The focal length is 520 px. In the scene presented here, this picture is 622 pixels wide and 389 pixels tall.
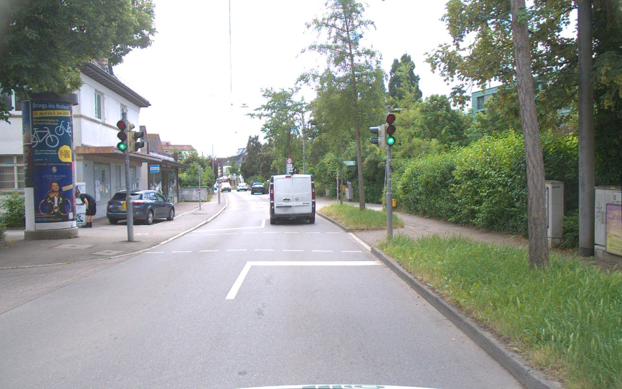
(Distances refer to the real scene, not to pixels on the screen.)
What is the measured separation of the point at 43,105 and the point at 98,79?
32.1ft

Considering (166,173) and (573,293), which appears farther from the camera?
(166,173)

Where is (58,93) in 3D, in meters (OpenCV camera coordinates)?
(-7.24, -2.62, 14.71)

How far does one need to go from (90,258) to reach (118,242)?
2.79 m

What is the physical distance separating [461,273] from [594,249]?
5044 millimetres

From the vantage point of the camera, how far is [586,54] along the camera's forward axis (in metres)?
10.6

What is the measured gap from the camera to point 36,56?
37.8 feet

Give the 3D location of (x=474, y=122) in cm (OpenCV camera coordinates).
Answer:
(1419, -587, 4696)

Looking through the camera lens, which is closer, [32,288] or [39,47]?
[32,288]

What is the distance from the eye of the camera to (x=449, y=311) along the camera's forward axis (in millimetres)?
6347

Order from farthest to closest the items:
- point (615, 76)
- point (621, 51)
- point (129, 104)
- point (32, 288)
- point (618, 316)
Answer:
point (129, 104) > point (621, 51) > point (615, 76) > point (32, 288) > point (618, 316)

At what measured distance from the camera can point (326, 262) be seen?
10585mm

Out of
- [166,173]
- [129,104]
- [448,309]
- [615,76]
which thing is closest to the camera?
[448,309]

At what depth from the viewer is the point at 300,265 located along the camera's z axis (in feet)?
33.5

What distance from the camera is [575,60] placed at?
36.4 ft

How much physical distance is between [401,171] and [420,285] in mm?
23283

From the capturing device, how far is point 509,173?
1498 cm

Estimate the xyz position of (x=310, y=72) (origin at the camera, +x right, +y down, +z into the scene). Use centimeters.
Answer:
(-21, -457, 2107)

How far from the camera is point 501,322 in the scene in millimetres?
5269

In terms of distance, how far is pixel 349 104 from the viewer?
20519 mm

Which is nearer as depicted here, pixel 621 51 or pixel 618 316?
pixel 618 316

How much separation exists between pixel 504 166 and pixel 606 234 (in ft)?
17.6

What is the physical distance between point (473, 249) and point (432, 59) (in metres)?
4.08
